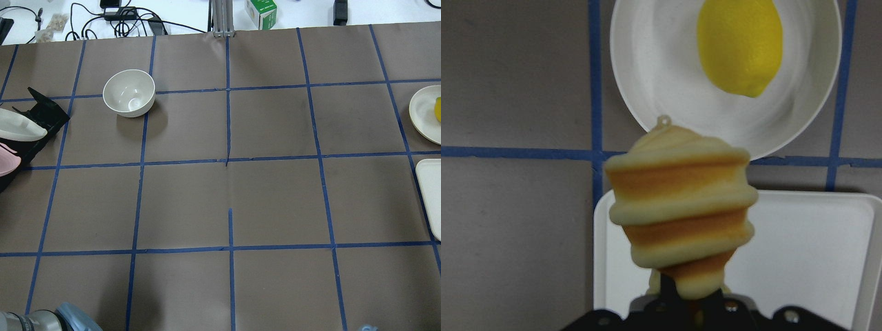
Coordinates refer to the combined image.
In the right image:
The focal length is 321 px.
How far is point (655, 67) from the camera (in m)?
0.291
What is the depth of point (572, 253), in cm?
33.2
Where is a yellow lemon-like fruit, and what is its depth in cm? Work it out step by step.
Pixel: (741, 40)
Edges: (698, 48), (782, 48)
Size in the image = 782 - 698 = 84 px
True size ≈ 6.4 cm
Depth = focal length · true size / size in the image = 321 · 6.4 / 84 = 24.5 cm
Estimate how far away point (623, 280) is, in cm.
34.1
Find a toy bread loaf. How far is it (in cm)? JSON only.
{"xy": [679, 214], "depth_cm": 12.3}
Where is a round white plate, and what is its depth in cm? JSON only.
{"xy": [648, 69], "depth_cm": 29.1}
